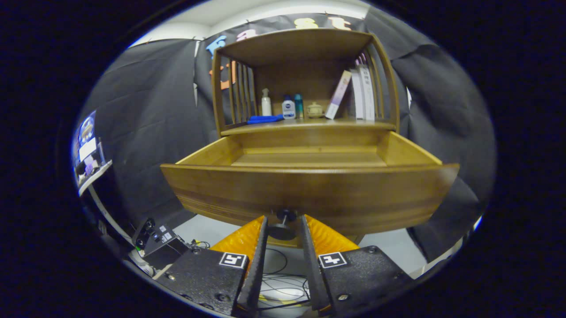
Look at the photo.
<question>I need to know: is the cabinet near x=305, y=84 over 100 centimeters from the camera?</question>
<answer>no</answer>
<question>So which is further, the surface at x=241, y=240 or the surface at x=334, y=134? Use a full sentence.</question>
<answer>Of the surface at x=241, y=240 and the surface at x=334, y=134, the one sitting further away is the surface at x=334, y=134.</answer>
<question>Along the viewing direction, how far away is the surface at x=227, y=93 (cm)? Round it. Use a full sentence.</question>
<answer>Judging by eye, the surface at x=227, y=93 is 93 centimeters from the camera.</answer>
<question>I want the depth gap: how far behind the surface at x=315, y=123 is the surface at x=303, y=119 (cm)? Round it. Use a full sentence.</question>
<answer>Taking the surface at x=315, y=123 as the reference, the surface at x=303, y=119 is farther away by 23 centimeters.</answer>
<question>Range to the surface at x=324, y=119 (cm)? Round it. Use a full sentence.</question>
<answer>The distance between the lens and the surface at x=324, y=119 is 54 centimeters.</answer>
<question>Distance of the surface at x=366, y=134 from the lens (cm)? Round it. Use a full sentence.</question>
<answer>The surface at x=366, y=134 has a depth from the camera of 41 centimeters.</answer>
